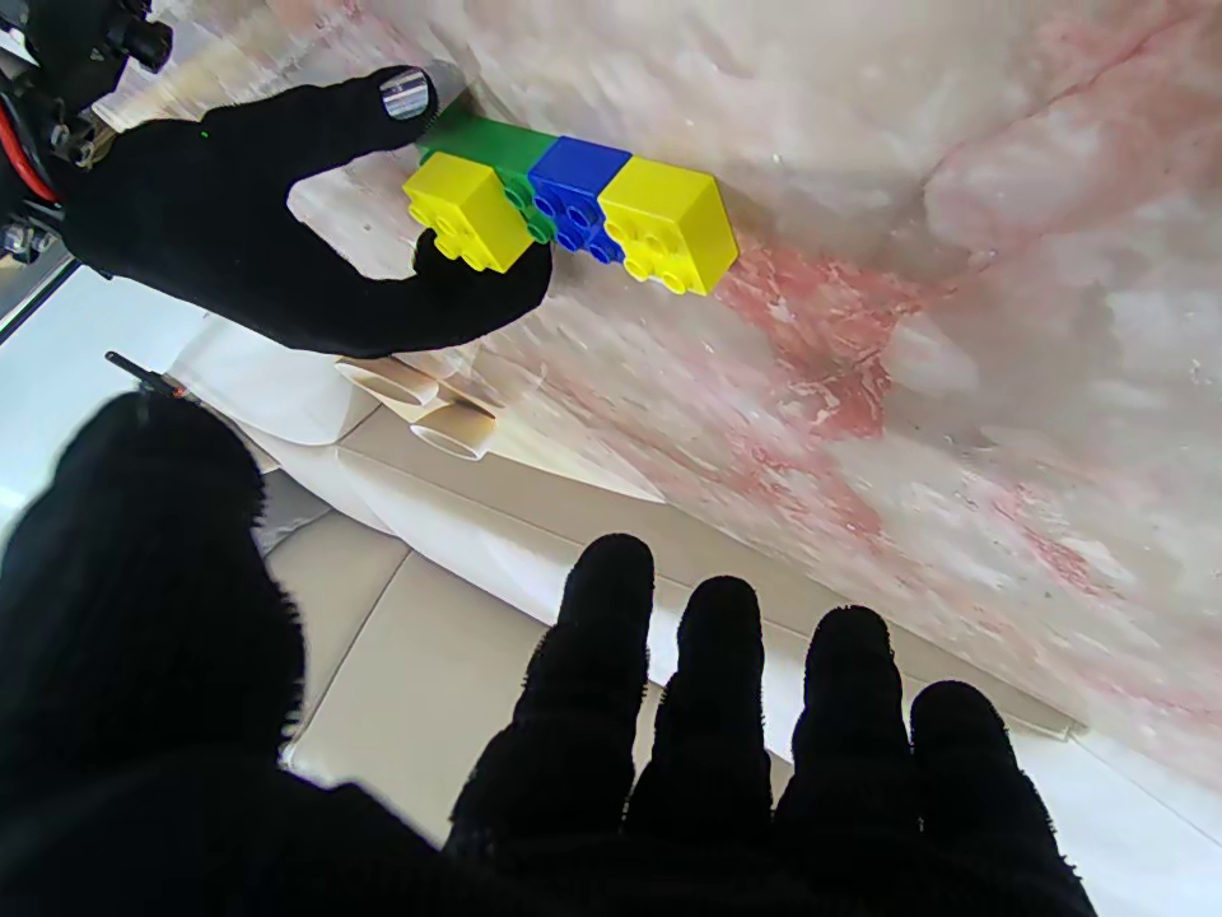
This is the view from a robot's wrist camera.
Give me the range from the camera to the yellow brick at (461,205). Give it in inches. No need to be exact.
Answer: 9 in
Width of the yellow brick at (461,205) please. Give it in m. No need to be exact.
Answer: 0.05 m
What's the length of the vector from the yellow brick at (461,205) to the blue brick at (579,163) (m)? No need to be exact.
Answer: 0.05 m
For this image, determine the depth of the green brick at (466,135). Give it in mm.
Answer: 246 mm
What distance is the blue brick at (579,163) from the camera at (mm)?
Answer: 217 mm
